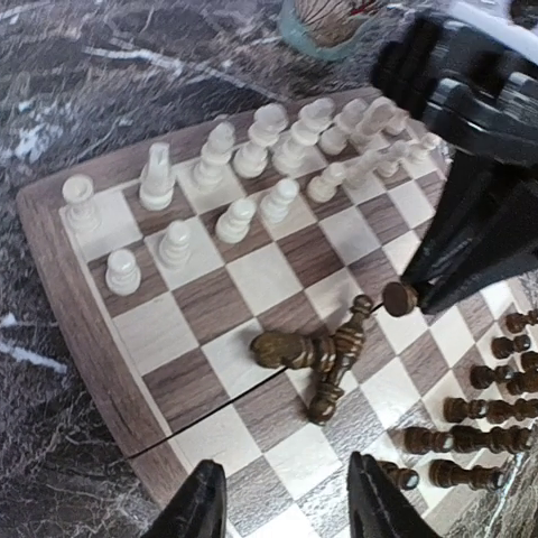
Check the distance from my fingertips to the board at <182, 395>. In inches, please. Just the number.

3.3

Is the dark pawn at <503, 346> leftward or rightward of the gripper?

right

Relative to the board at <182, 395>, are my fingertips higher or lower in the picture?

lower

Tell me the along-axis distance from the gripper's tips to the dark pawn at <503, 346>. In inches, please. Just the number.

4.9

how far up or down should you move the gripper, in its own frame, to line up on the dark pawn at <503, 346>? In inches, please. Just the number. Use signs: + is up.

-2.1

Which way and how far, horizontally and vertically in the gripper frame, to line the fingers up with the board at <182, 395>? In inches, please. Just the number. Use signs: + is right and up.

(-1.8, -1.2)

